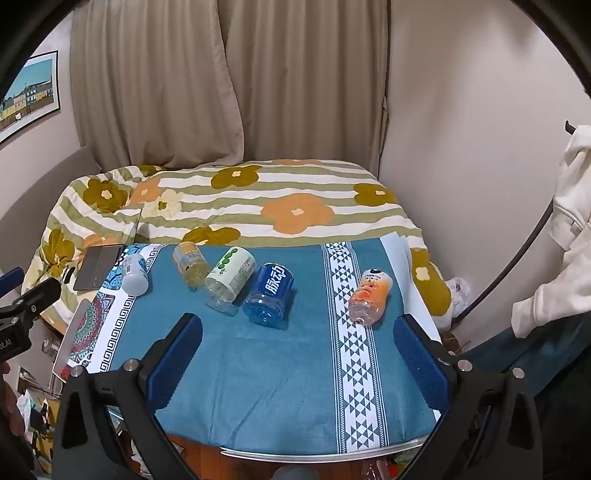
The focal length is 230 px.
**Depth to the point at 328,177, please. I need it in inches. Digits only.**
44.9

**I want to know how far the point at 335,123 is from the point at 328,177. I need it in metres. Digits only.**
0.474

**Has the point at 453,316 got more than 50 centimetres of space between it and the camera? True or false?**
True.

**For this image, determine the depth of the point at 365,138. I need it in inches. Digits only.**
53.1

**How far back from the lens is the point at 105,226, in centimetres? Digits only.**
84.0

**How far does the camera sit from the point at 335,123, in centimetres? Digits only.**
128.7

